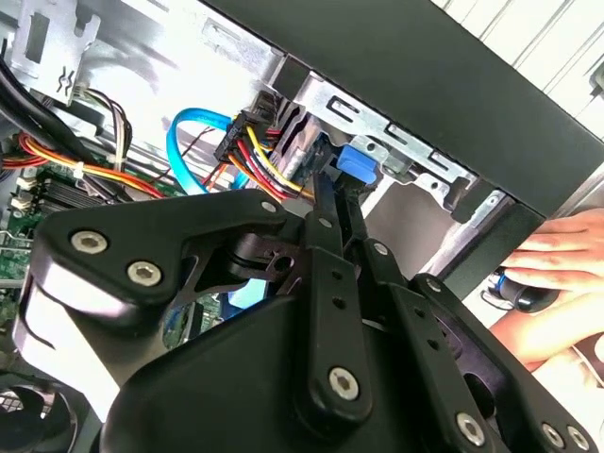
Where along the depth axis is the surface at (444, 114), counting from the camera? 13.3 cm
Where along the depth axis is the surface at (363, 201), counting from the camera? 17.1 cm
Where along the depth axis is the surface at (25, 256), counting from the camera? 33.0 cm
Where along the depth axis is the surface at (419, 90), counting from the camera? 12.7 cm
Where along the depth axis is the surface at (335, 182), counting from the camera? 16.4 cm
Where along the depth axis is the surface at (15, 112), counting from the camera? 17.3 cm
